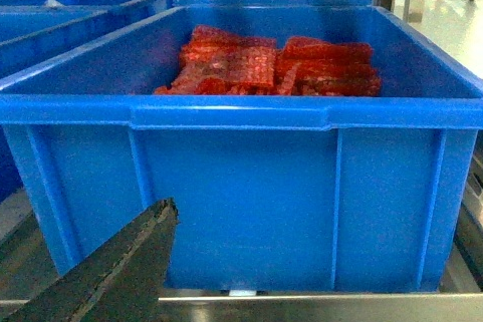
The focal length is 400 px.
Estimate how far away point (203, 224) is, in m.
0.29
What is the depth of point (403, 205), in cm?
28.0
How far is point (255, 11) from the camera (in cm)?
68.5
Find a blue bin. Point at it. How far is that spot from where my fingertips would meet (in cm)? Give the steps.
Where the fingertips would meet: pixel (334, 210), depth ≈ 10.1 cm
Blue bin: pixel (299, 192), depth ≈ 27.7 cm
Forward = object depth - fingertip depth = 27.7 - 10.1 = 17.6 cm
Right of the fingertips ≈ -0.8 cm
Down from the fingertips ≈ 2.7 cm
Total distance = √(forward² + right² + down²) = √(17.6² + (-0.8)² + 2.7²) = 17.8 cm
